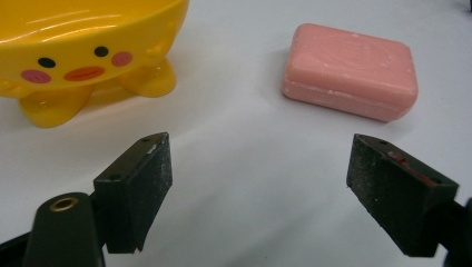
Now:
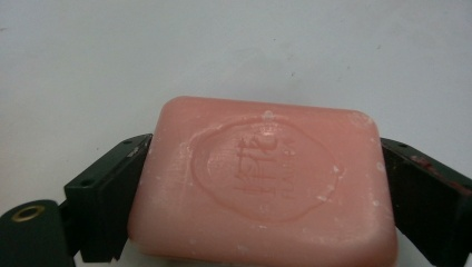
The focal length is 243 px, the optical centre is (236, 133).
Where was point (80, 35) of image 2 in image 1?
[223, 0]
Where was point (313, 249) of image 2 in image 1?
[373, 89]
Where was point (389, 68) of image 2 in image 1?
[414, 46]
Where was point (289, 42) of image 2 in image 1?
[352, 25]
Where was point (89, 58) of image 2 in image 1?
[230, 12]
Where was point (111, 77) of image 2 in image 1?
[245, 23]
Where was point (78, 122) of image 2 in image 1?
[228, 40]
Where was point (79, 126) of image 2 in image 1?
[229, 41]
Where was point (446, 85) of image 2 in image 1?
[450, 60]
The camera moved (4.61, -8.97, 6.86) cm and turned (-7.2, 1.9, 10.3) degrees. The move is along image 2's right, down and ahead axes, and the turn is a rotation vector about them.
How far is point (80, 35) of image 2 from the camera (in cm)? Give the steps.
Same point in image 1: (223, 0)
Lens distortion: small
Corrected for the turn = (223, 0) rotated by (7.2, -1.9, -10.3) degrees = (185, -38)
Disparity in x = 185 - 80 = 105 px
Pixels from centre = 185 - 236 = -51 px
Depth = (focal length * move right - pixels from centre * move ahead) / disparity = (243 * 4.61 - (-51) * 6.86) / 105 = (1120.23 - (-349.86)) / 105 = 1470.09 / 105 = 14.0 cm
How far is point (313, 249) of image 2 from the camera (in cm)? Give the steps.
Same point in image 1: (373, 89)
Lens distortion: small
Corrected for the turn = (373, 89) rotated by (7.2, -1.9, -10.3) degrees = (355, 34)
Disparity in y = 34 - 249 = -215 px
Pixels from centre = 34 - 133 = -99 px
Depth = (focal length * move down - pixels from centre * move ahead) / disparity = (243 * (-8.97) - (-99) * 6.86) / (-215) = (-2179.71 - (-679.14)) / (-215) = -1500.57 / (-215) = 7.0 cm
